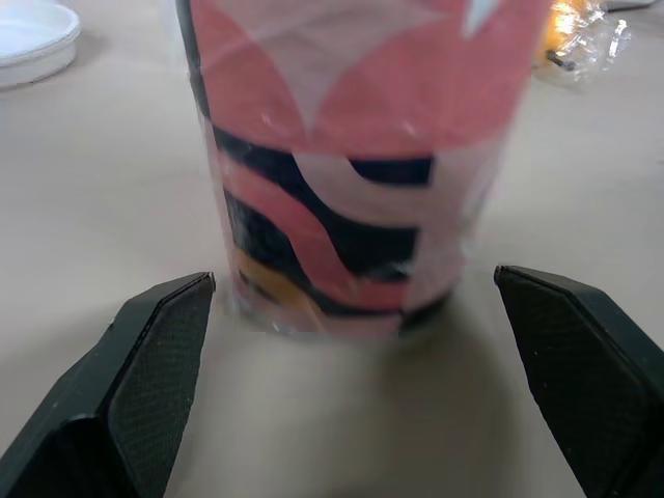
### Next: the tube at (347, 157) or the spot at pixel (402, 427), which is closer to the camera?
Looks like the tube at (347, 157).

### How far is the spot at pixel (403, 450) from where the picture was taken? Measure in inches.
It's roughly 3.3 in from the lens.

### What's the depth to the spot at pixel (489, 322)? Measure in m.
Approximately 0.104 m.

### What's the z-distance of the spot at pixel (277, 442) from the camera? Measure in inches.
Depth: 3.2 in.

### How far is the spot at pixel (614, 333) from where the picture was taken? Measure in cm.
Close to 6.4 cm.

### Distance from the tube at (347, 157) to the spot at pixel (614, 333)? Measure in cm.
Straight line: 5.1 cm.

